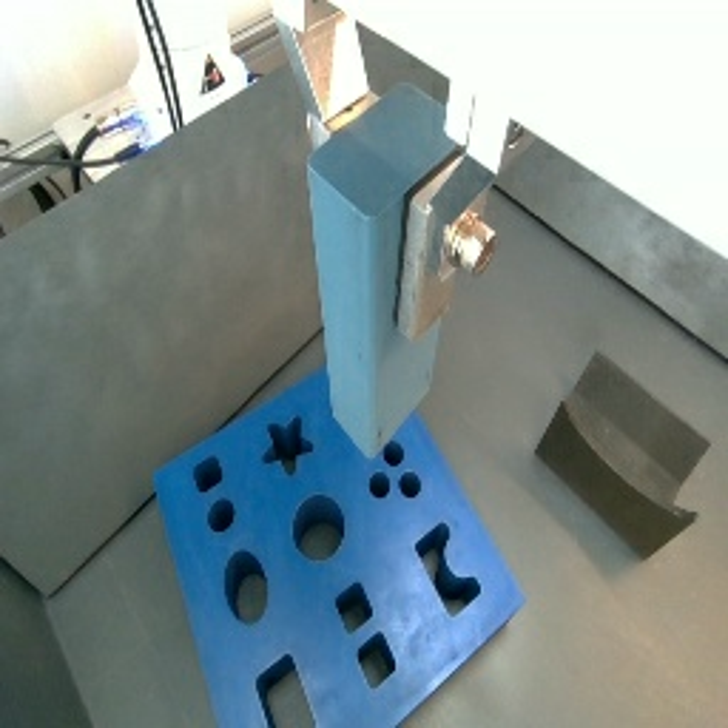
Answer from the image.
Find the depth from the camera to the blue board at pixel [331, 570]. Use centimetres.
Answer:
35.3 centimetres
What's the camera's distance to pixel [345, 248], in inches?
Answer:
5.0 inches
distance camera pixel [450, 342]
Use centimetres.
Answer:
51.9 centimetres
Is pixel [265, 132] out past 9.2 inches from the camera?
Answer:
yes
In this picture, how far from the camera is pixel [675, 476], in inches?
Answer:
17.2 inches
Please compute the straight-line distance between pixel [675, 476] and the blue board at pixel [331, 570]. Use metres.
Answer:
0.348 metres
